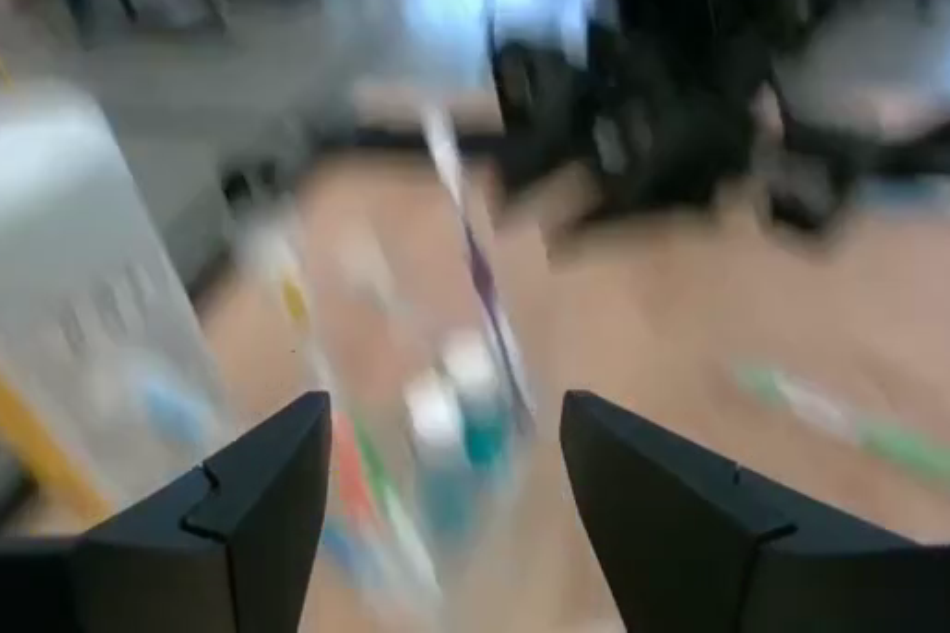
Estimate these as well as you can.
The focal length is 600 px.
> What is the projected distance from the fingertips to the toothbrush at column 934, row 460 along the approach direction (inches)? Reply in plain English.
Moving straight along its axis, the tool tip reaches the level of the toothbrush at column 934, row 460 after 6.5 in.
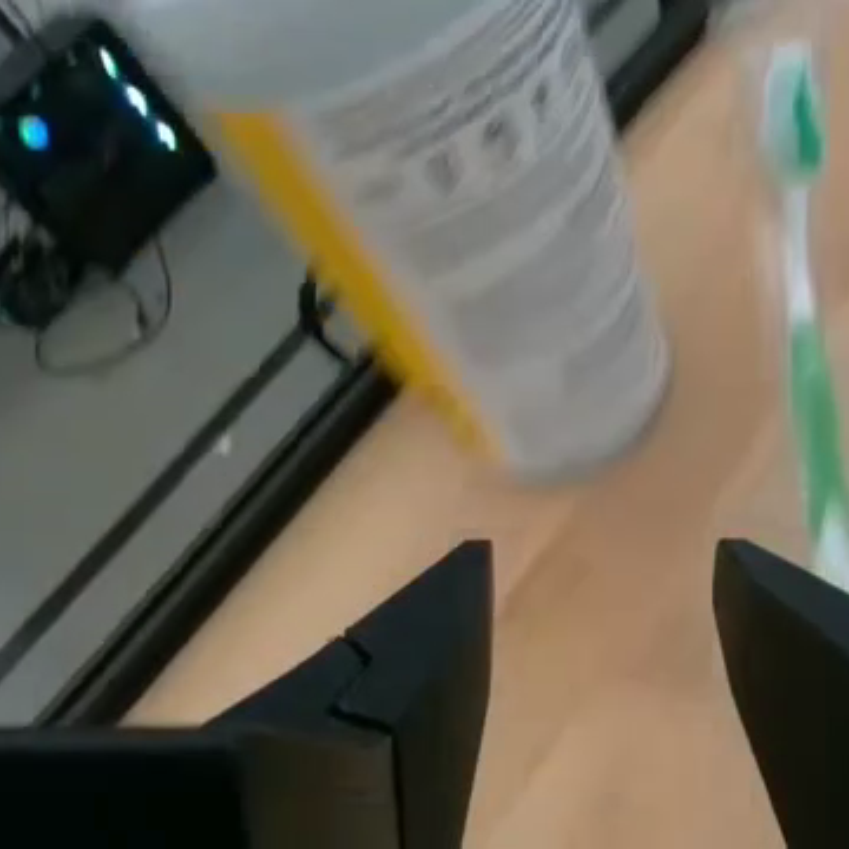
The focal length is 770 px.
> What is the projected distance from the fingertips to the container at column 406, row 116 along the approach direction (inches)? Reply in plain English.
Moving straight along its axis, the tool tip reaches the level of the container at column 406, row 116 after 3.5 in.
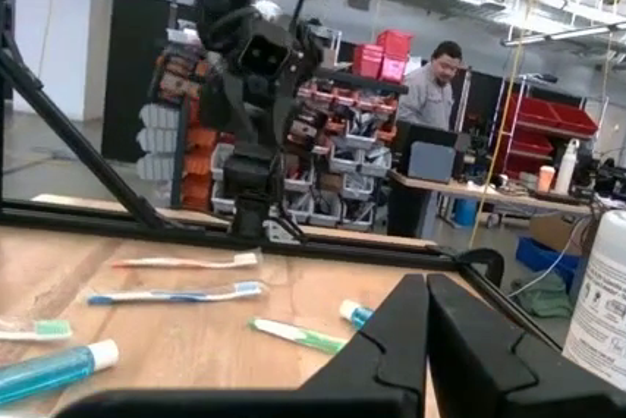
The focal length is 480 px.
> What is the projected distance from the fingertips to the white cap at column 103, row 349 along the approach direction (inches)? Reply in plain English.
Moving straight along its axis, the tool tip reaches the level of the white cap at column 103, row 349 after 9.1 in.
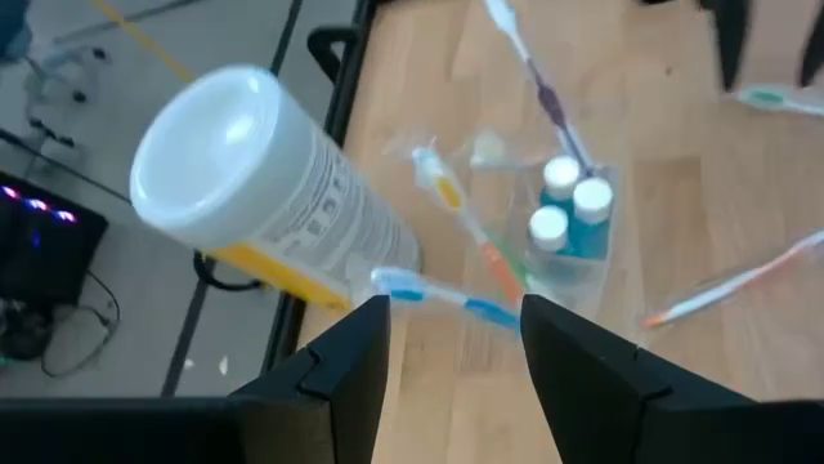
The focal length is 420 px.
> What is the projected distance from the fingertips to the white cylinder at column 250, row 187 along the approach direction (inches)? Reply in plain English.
Moving straight along its axis, the tool tip reaches the level of the white cylinder at column 250, row 187 after 4.1 in.
